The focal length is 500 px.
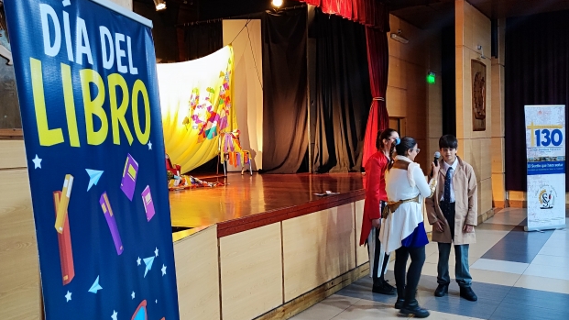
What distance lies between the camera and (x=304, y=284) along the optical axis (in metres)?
3.79

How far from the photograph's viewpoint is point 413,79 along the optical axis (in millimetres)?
9031

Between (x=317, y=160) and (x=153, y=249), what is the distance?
641cm

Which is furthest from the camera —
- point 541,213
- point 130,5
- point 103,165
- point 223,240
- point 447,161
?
point 541,213

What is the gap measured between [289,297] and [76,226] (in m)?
2.59

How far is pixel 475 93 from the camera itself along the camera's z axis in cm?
735

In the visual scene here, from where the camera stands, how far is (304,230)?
381 cm

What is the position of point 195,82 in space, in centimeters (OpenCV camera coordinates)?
(-127, -111, 717)

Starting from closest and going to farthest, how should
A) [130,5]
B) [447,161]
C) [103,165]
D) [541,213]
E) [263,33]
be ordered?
[103,165], [130,5], [447,161], [541,213], [263,33]

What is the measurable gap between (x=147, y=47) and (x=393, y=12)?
22.9ft

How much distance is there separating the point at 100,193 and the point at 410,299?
2.68 m

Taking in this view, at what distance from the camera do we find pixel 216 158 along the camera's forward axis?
26.6ft

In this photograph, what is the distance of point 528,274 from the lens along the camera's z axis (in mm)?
4450

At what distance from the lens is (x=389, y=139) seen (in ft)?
12.4

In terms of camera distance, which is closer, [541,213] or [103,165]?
[103,165]

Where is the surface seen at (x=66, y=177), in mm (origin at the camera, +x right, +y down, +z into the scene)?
(-523, 42, 1206)

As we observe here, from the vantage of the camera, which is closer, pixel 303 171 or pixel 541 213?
pixel 541 213

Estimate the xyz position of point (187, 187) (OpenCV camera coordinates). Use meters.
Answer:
(-1.17, 0.33, 6.05)

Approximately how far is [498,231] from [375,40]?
3.25 m

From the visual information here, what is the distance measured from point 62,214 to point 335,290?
10.8 ft

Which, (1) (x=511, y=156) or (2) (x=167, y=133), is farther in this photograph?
(1) (x=511, y=156)

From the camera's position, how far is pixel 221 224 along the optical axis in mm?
3031

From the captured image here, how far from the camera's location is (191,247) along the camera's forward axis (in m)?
2.68
